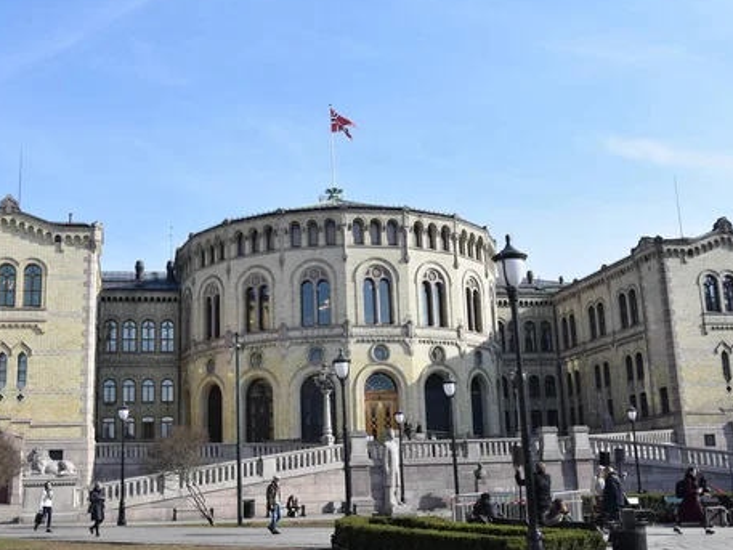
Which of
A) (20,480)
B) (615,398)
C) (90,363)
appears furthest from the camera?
(615,398)

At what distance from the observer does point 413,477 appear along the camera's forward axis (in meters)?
38.4

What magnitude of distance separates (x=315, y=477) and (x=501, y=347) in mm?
29798

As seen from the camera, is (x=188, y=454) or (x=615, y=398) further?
(x=615, y=398)

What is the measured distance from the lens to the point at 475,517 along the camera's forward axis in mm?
20157

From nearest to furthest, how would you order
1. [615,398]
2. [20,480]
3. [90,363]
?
[20,480] < [90,363] < [615,398]

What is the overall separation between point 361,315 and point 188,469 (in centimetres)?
1867

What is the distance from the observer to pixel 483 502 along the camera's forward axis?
66.7 feet

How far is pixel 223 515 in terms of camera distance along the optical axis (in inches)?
1404

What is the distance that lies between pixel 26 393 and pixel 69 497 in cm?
1464

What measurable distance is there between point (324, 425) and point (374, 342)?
7606 mm

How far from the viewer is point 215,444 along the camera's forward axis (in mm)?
47436

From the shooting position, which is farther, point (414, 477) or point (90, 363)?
point (90, 363)

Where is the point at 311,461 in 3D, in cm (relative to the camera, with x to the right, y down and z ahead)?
(-229, 781, 3779)

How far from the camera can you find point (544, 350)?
227 feet

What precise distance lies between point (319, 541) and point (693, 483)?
985cm

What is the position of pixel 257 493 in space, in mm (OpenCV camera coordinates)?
(-4400, 8798, 36215)

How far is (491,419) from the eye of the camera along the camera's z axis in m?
56.5

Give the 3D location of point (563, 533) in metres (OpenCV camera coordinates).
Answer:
(3.01, 3.94, 13.88)

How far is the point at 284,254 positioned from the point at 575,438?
2195 cm

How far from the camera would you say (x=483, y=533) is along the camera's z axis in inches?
577

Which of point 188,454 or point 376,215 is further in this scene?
point 376,215

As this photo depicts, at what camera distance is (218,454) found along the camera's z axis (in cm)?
4720
